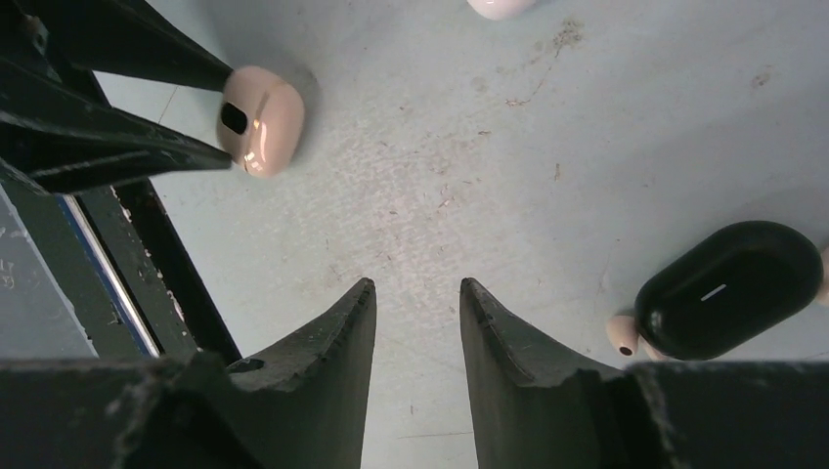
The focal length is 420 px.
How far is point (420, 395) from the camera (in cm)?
25.0
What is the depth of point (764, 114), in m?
0.155
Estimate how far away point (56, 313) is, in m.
0.362
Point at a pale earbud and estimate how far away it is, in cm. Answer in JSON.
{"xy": [620, 332], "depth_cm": 18.5}
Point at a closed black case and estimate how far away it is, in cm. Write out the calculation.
Location: (728, 288)
Edge pixels: (701, 243), (753, 336)
Size in pixels = sqrt((753 - 701)^2 + (336 - 243)^2) = 107 px
Real size: about 3.9 cm
Distance = focal length * real size / size in pixels = 420 * 3.9 / 107 = 15.3 cm
